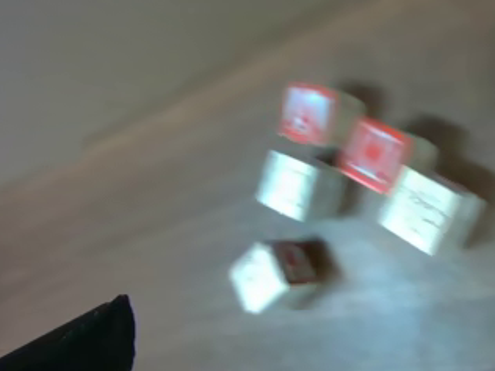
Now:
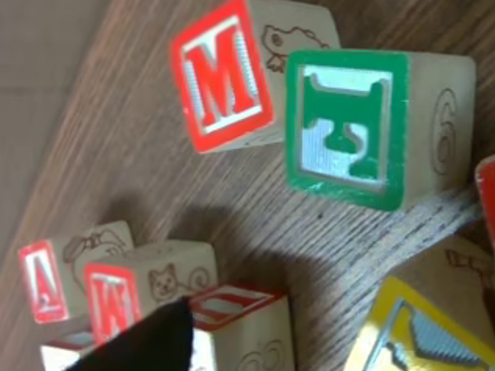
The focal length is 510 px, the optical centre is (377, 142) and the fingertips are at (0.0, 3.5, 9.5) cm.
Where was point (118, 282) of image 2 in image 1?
[395, 141]
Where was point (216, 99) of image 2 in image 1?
out of view
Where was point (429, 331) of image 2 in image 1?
out of view
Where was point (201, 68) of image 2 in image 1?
out of view
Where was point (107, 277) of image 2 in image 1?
[383, 135]
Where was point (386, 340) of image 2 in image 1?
out of view
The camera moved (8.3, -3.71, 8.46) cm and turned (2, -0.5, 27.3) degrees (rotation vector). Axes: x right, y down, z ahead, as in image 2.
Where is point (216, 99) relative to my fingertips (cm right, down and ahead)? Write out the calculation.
In image 1: out of view, so can't triangulate
Estimated depth: about 12.0 cm
Right of the camera = (x - centre x) * depth / focal length = (216 - 377) * 12.0 / 510 = -3.8 cm
Down from the camera = (y - centre y) * depth / focal length = (99 - 142) * 12.0 / 510 = -1.0 cm
From the fingertips = (right, down, depth) - fingertips = (-3.8, -1.0, 12.0) - (0.0, 3.5, 9.5) = (-3.8, -4.5, 2.5) cm
Between the fingers? no
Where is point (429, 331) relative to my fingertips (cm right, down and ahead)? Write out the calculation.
In image 1: out of view, so can't triangulate
Estimated depth: about 9.3 cm
Right of the camera = (x - centre x) * depth / focal length = (429 - 377) * 9.3 / 510 = 0.9 cm
Down from the camera = (y - centre y) * depth / focal length = (331 - 142) * 9.3 / 510 = 3.4 cm
From the fingertips = (right, down, depth) - fingertips = (0.9, 3.4, 9.3) - (0.0, 3.5, 9.5) = (0.9, -0.1, -0.2) cm
Between the fingers? yes
